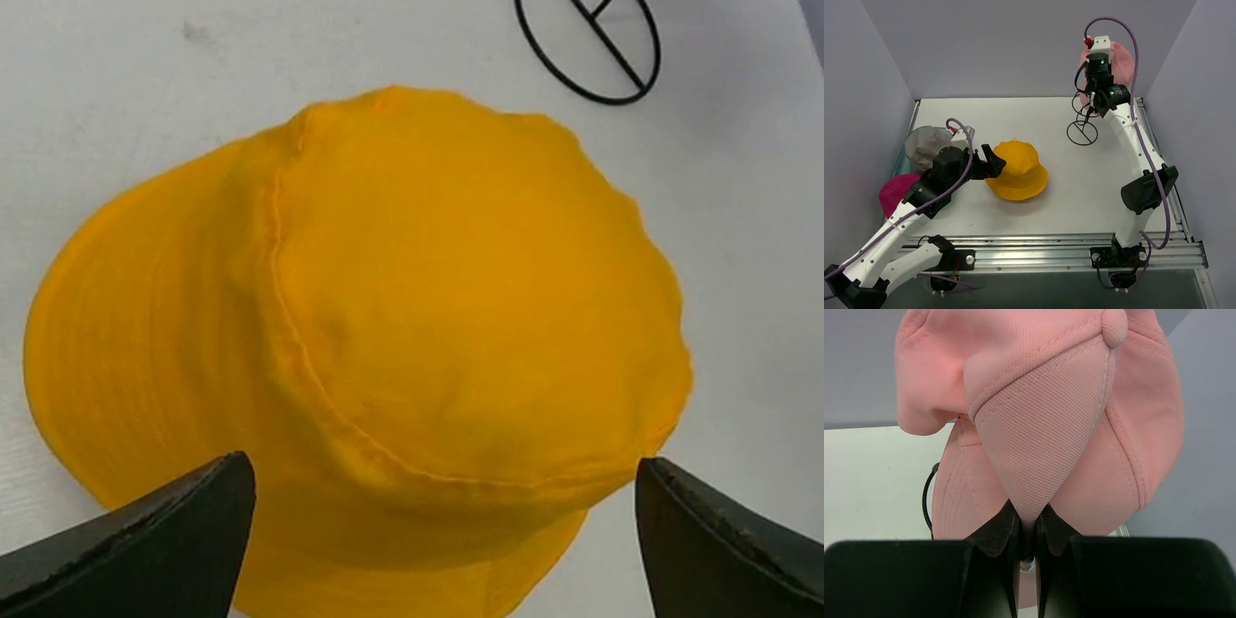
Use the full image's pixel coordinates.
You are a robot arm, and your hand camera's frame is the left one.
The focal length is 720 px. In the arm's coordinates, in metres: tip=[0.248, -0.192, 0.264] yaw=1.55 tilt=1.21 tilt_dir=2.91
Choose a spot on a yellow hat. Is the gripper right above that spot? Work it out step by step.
Yellow hat: pixel (386, 324)
Going straight down, the gripper lands at: (364, 493)
Gap right in the image: about -0.004 m
Gap up in the image: about 0.040 m
Image right, in the arm's axes = (cos(yaw), sin(yaw)) = (cos(1.55), sin(1.55)) = (0.021, 1.000)
Image up, in the arm's axes = (-sin(yaw), cos(yaw)) = (-1.000, 0.021)
Move = gap right * image right + gap up * image up = -0.004 * (0.021, 1.000) + 0.040 * (-1.000, 0.021) = (-0.040, -0.003) m
Target = tip + move = (0.248, -0.192) + (-0.040, -0.003) = (0.208, -0.195) m
Length of the move = sqrt((-0.040)^2 + (-0.003)^2) = 0.040 m
Lined up (within 0.02 m)? 0.040 >= 0.02, so no
